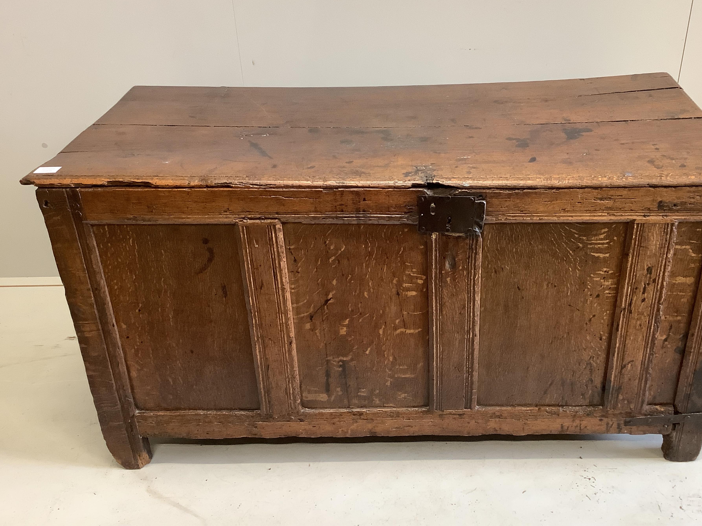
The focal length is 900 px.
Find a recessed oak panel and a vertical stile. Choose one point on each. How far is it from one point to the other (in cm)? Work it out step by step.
Recessed oak panel: pixel (179, 314), depth ≈ 170.7 cm
Vertical stile: pixel (270, 315), depth ≈ 169.9 cm
Gap in the image plane ≈ 17.3 cm
Depth gap = 170.7 − 169.9 = 0.8 cm
Total distance = √(gap in the image plane² + depth gap²) = √(17.3² + 0.8²) = 17.3 cm
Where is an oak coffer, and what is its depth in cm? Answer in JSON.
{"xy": [405, 259], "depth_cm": 165.3}
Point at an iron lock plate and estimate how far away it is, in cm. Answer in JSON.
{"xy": [451, 214], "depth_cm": 158.5}
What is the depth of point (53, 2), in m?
2.099
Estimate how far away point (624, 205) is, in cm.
159.4
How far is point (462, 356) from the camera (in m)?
1.736
